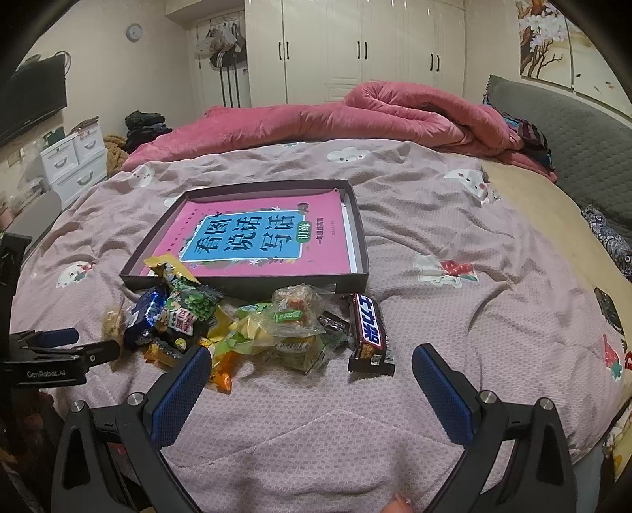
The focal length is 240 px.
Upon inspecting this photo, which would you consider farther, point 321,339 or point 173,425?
point 321,339

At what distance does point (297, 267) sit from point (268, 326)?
0.112 meters

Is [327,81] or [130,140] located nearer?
[130,140]

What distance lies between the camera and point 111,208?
0.415 metres

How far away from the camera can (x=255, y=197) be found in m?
0.403

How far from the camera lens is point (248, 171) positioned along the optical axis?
476mm

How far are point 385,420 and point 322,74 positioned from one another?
2.772 metres

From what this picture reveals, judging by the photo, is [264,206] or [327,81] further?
[327,81]

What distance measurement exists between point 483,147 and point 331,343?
112.1 cm

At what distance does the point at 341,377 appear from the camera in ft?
0.599

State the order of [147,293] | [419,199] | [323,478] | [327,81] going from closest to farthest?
1. [323,478]
2. [147,293]
3. [419,199]
4. [327,81]

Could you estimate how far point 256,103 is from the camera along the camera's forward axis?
210.5 centimetres

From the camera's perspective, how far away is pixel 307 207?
0.370 metres

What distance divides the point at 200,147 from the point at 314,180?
0.510 m

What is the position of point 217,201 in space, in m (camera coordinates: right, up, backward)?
(-0.176, 0.138, -0.407)

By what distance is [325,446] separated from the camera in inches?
5.53

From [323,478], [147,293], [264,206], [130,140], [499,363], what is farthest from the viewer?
[130,140]

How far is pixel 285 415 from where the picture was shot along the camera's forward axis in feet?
0.520

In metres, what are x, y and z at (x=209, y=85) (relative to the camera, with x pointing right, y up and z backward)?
(-1.396, 2.589, -2.295)

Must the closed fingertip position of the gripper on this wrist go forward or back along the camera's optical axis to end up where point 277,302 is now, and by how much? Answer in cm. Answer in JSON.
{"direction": "forward", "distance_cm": 5.4}

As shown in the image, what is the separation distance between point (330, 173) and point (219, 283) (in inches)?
12.03

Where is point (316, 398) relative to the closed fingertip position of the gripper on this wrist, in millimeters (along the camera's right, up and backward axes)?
(1, -57, -40)

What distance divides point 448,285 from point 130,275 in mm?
370

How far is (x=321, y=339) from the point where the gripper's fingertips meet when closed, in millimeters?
64

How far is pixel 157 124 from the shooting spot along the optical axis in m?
1.555

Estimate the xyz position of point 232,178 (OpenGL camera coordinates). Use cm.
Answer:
(-16.7, 20.1, -45.4)

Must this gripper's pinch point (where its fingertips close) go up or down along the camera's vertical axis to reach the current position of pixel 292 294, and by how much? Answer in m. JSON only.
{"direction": "up", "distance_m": 0.023}
